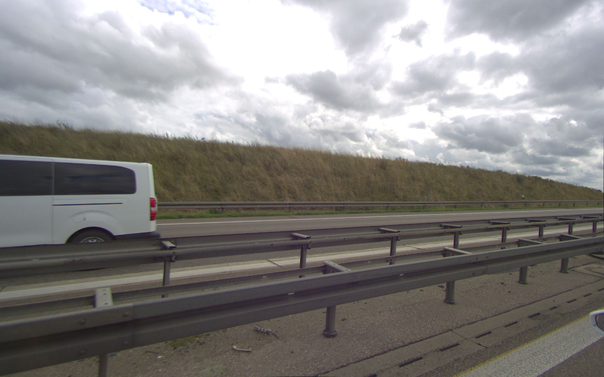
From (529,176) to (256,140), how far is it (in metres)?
57.7

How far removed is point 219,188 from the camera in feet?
21.3

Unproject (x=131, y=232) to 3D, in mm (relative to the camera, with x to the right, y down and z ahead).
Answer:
(-3087, 728, 5539)

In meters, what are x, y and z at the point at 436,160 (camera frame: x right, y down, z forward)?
(20.21, -4.42, 47.45)

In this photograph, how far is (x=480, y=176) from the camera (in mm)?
48793

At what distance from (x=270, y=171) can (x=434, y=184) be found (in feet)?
73.1

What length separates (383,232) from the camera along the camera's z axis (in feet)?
18.6

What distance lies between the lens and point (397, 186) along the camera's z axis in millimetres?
34753

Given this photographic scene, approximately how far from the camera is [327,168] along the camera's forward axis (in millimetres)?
31838

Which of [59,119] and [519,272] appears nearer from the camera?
[519,272]

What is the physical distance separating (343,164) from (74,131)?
24526mm

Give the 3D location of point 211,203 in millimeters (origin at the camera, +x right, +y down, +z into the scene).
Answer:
(-1882, 242, 6277)

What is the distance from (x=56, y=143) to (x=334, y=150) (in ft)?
88.1

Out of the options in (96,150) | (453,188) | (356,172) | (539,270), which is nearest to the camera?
(539,270)

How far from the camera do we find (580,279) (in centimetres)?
539

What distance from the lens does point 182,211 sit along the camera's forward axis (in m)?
5.97

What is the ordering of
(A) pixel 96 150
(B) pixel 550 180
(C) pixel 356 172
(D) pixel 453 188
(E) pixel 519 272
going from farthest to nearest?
(B) pixel 550 180, (D) pixel 453 188, (C) pixel 356 172, (A) pixel 96 150, (E) pixel 519 272

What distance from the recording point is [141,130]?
2644 centimetres

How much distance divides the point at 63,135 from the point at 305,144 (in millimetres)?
21548

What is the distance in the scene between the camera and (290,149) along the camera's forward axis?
110 ft

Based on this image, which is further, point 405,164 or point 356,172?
point 405,164

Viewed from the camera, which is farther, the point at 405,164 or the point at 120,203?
the point at 405,164

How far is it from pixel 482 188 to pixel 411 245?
142 feet
